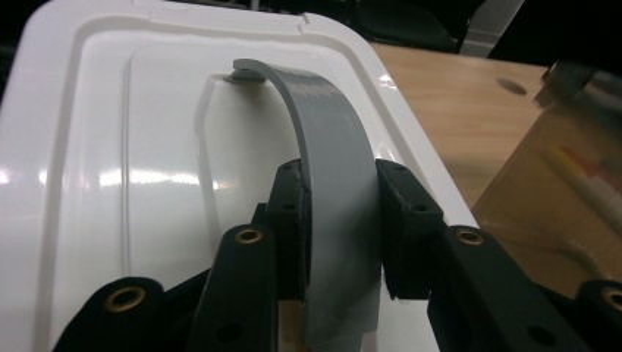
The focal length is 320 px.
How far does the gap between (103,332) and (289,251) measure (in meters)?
0.040

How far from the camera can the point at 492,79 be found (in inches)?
19.35

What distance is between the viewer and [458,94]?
1.404 feet

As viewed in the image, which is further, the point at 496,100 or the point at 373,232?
the point at 496,100

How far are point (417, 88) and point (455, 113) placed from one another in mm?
59

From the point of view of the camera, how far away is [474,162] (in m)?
0.327

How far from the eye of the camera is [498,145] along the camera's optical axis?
0.360 meters

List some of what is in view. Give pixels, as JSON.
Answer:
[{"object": "white lid", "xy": [125, 147]}]

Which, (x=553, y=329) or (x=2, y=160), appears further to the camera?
(x=2, y=160)

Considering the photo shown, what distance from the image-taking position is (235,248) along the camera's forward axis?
0.068 metres

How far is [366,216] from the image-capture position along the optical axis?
92mm

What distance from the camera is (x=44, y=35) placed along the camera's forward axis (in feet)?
0.530

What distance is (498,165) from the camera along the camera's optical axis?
0.334m

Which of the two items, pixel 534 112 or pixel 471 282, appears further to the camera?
pixel 534 112

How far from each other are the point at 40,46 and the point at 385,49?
428mm

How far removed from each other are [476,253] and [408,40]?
1100 millimetres

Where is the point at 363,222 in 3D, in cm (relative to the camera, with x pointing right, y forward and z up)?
(1.5, 9.1, -1.3)

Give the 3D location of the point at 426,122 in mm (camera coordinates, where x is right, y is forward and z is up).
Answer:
(130, 361, 61)
